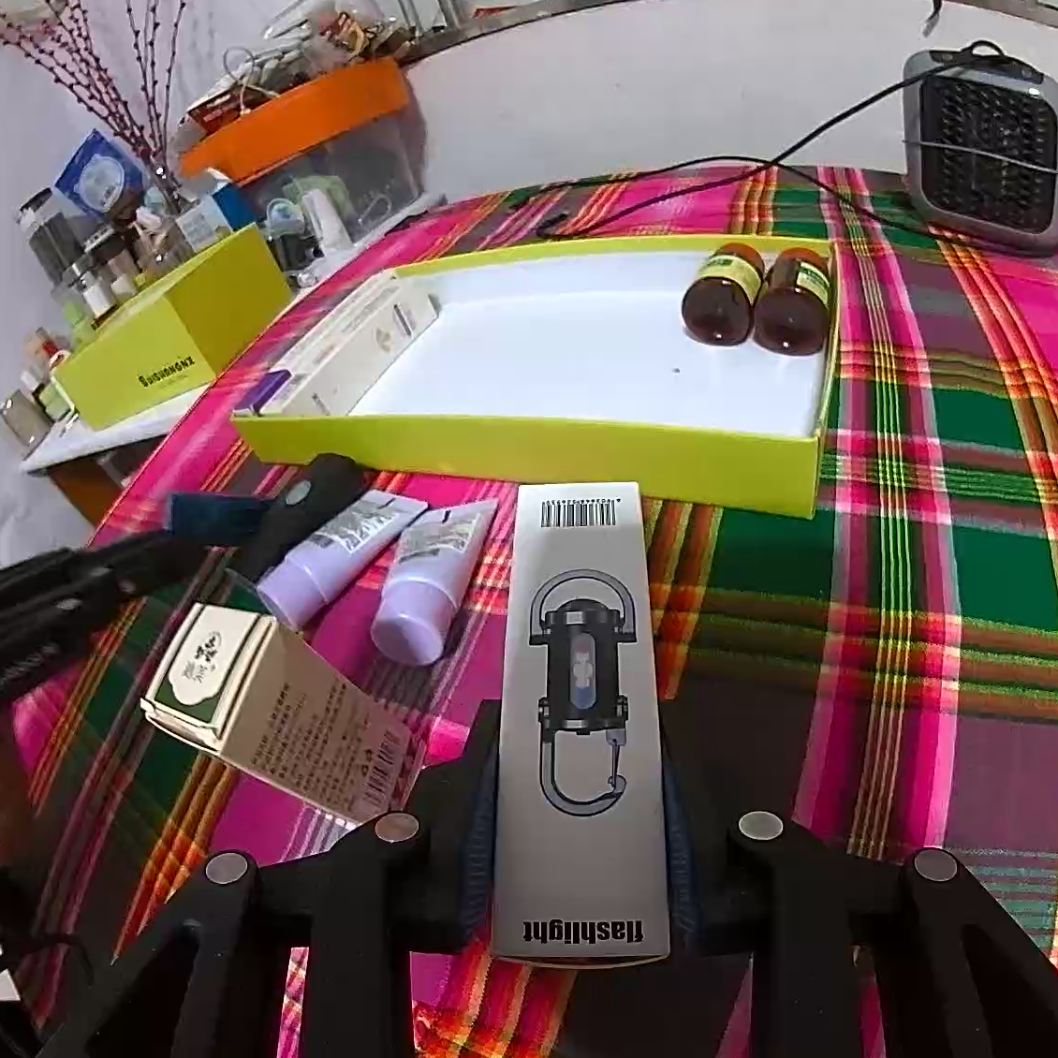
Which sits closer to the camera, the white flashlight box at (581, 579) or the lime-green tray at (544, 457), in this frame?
The white flashlight box
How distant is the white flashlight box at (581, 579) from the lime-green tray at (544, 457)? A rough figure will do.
8 cm
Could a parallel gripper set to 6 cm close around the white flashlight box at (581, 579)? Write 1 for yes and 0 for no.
1
